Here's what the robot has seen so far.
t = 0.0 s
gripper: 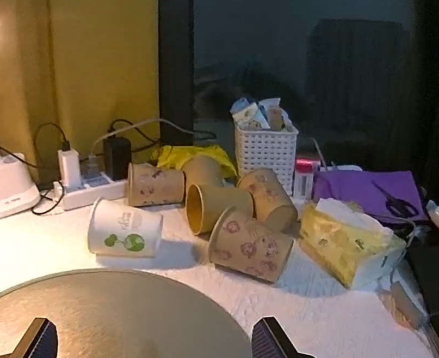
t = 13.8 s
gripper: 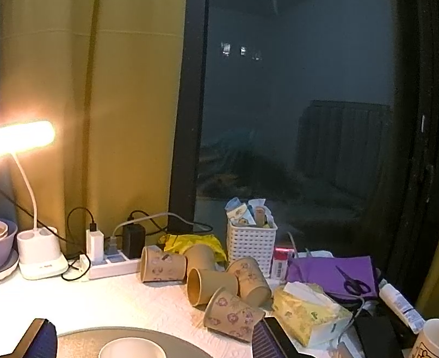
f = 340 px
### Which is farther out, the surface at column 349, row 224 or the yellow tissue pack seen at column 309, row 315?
the surface at column 349, row 224

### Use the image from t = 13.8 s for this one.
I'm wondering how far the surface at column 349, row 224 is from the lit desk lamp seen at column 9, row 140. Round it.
~1.13 meters

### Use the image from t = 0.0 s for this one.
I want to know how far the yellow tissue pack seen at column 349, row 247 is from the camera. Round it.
~0.36 meters

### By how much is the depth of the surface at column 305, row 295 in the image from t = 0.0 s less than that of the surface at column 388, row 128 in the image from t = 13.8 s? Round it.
0.75 meters

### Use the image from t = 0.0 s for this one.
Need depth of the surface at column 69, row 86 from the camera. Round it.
~0.51 meters

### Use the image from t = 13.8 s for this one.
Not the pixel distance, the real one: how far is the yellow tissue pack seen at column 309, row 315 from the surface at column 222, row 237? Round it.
~0.37 meters

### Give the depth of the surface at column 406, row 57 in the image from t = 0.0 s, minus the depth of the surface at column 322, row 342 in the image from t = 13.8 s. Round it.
0.42 meters

